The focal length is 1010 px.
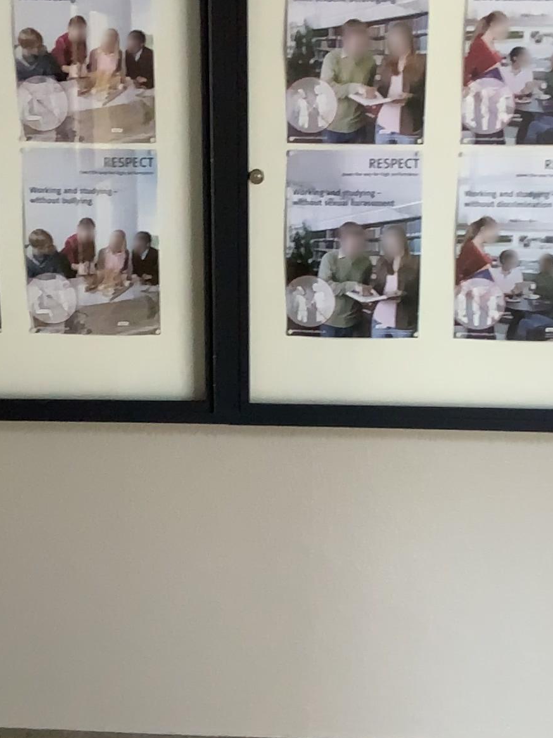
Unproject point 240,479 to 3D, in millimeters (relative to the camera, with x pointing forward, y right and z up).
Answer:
(2383, -83, -254)

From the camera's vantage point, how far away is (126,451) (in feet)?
7.82

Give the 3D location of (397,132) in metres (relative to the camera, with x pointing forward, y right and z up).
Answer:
(2.13, 0.26, 0.51)

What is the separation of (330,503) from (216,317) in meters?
0.51

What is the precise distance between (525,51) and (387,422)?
87 cm

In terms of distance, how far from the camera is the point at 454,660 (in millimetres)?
2468

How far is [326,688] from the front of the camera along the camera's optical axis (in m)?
2.51

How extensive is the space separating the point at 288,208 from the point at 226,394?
45 cm

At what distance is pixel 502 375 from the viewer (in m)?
2.27

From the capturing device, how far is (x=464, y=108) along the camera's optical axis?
6.92 ft

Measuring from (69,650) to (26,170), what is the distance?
1157 millimetres

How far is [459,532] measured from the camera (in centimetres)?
238

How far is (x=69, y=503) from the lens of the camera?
7.96ft

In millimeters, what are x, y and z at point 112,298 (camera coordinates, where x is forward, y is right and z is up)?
(2278, -370, 158)

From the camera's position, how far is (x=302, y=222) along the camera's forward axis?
2.20m

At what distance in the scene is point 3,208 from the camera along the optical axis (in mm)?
2235
